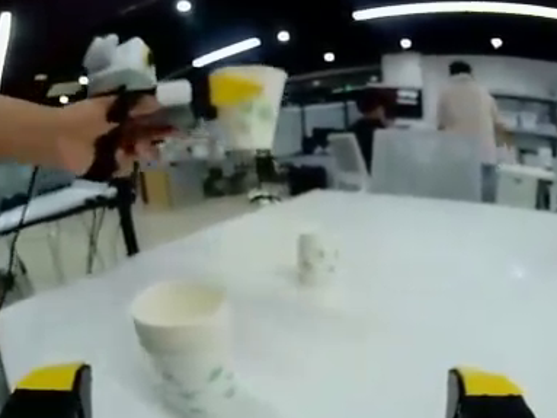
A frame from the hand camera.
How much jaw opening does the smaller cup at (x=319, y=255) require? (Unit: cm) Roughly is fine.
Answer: 6
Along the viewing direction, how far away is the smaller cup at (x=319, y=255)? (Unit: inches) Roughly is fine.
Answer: 17
